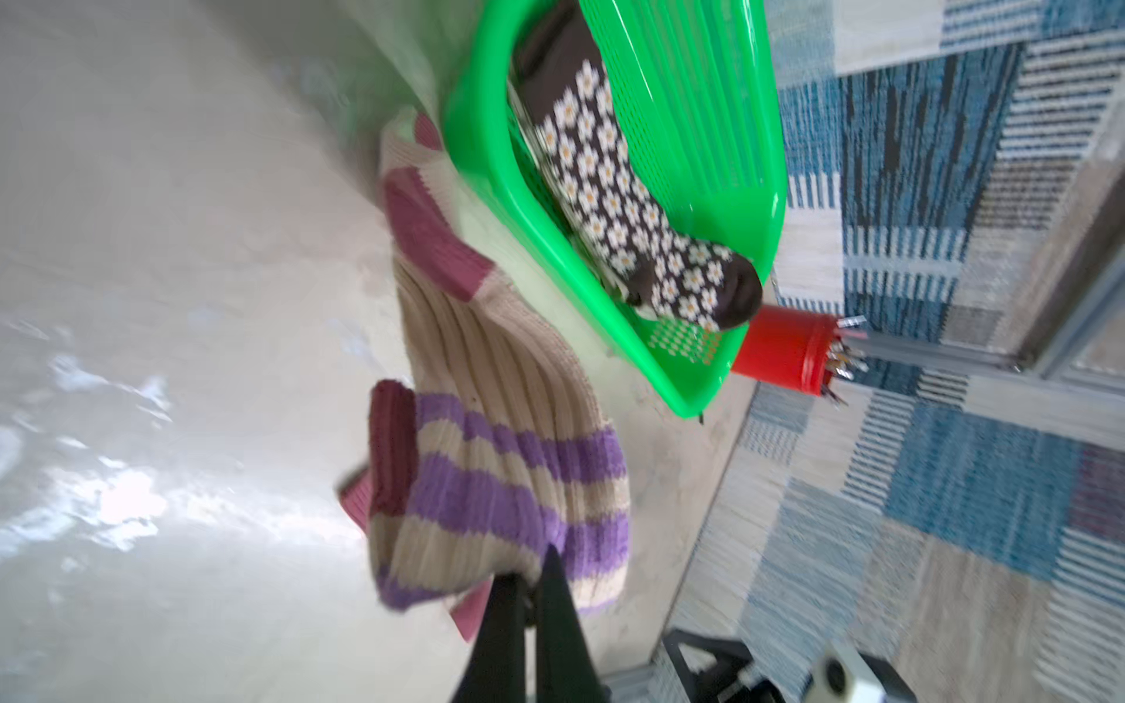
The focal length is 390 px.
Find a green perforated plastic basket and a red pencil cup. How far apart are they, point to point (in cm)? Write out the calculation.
Green perforated plastic basket: at (685, 52), depth ~ 32.5 cm
Red pencil cup: at (783, 355), depth ~ 51.8 cm
Gap across the image ~ 31.2 cm
Depth gap = 51.8 - 32.5 = 19.3 cm
Straight-line distance = sqrt(gap across the image**2 + depth gap**2) = sqrt(31.2**2 + 19.3**2) = 36.7 cm
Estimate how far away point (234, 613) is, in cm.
21.9
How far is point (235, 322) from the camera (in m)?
0.193
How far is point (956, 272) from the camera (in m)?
0.581
